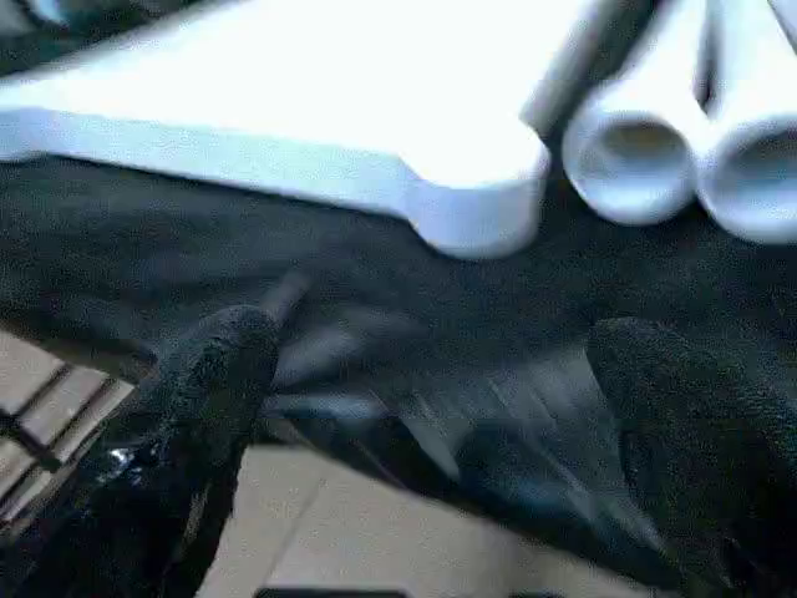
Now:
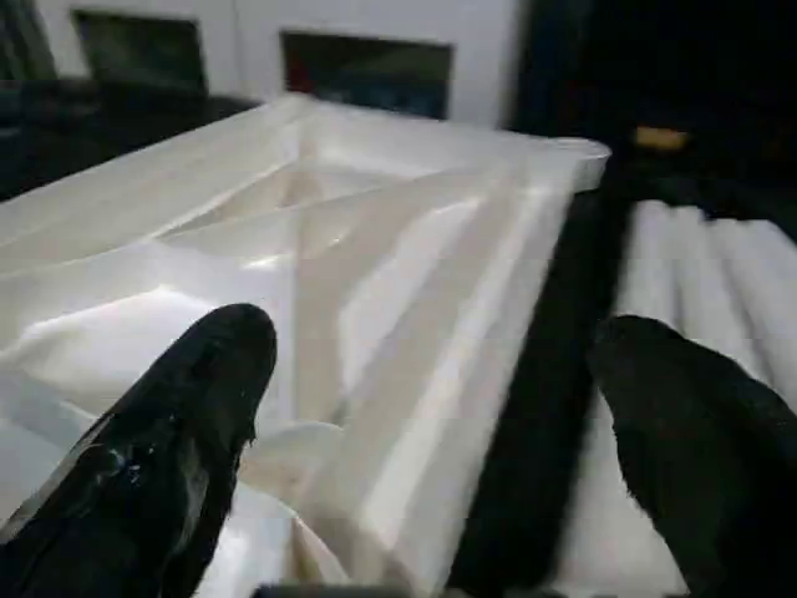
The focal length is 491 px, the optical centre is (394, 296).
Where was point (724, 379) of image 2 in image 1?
on the gripper
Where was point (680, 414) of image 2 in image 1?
on the gripper
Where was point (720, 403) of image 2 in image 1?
on the gripper
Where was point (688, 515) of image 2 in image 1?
on the gripper
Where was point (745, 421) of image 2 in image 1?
on the gripper
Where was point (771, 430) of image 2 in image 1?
on the gripper
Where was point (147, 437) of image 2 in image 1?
on the gripper
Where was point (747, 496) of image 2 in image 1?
on the gripper
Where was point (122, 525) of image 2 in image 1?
on the gripper
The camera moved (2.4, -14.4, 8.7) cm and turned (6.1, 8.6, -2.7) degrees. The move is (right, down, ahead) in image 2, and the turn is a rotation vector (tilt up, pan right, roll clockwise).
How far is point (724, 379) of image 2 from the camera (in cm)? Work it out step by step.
Match in image 1: it moves with the camera, so can't triangulate
Estimated depth ≈ 7.2 cm
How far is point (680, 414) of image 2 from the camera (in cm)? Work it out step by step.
Match in image 1: it moves with the camera, so can't triangulate
Estimated depth ≈ 7.3 cm
